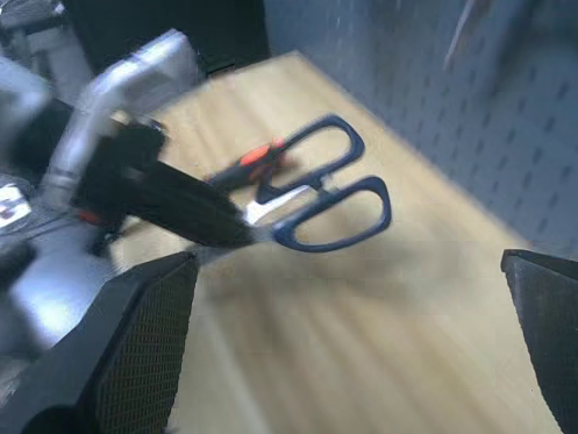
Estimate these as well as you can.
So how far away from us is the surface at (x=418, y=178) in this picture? roughly 0.441 m
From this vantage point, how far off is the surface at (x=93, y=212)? roughly 0.278 m
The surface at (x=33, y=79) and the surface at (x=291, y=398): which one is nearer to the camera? the surface at (x=33, y=79)
